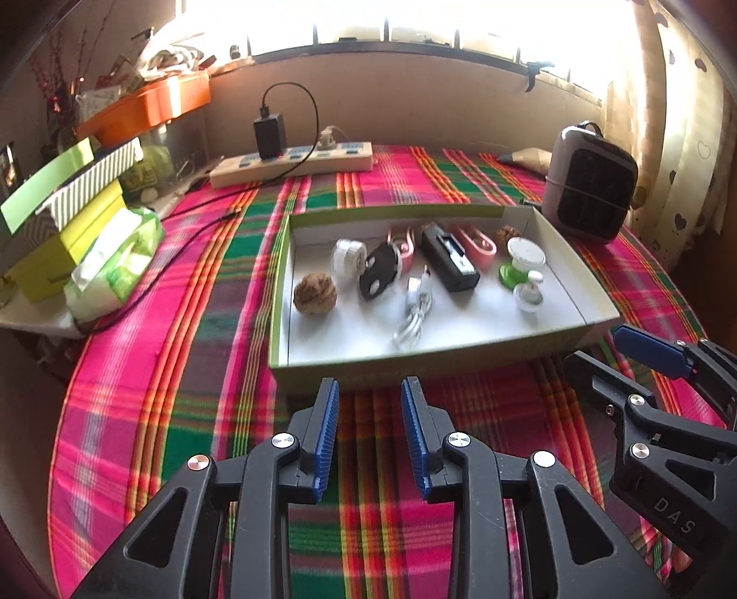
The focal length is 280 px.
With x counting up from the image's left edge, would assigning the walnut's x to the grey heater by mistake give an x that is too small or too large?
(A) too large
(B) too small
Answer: B
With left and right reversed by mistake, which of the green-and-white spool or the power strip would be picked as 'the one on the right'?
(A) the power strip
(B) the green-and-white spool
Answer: A
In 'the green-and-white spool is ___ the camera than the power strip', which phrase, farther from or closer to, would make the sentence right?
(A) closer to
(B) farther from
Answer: A
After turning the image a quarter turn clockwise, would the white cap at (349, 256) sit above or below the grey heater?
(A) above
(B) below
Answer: A
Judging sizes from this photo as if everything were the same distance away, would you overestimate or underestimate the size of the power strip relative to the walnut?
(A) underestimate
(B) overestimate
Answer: A
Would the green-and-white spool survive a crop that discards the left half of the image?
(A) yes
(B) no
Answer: A
